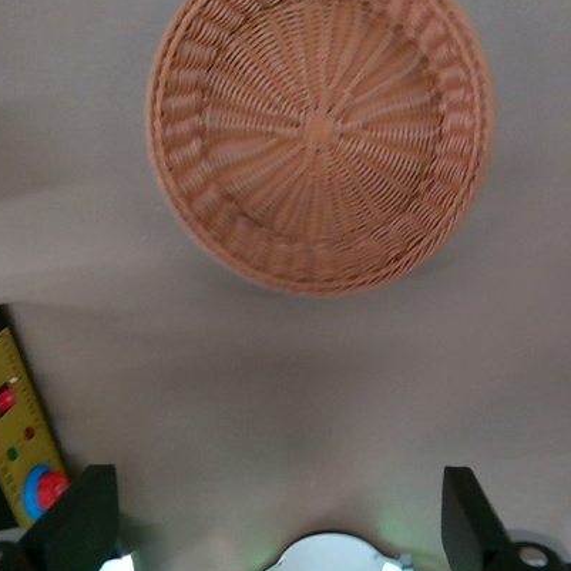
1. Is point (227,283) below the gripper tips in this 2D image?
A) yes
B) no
B) no
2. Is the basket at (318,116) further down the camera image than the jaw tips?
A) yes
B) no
B) no
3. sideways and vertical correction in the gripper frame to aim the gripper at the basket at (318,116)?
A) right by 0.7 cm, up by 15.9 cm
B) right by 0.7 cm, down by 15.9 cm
A) right by 0.7 cm, up by 15.9 cm
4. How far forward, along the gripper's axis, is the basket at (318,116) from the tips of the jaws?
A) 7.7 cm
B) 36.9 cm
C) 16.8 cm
B) 36.9 cm
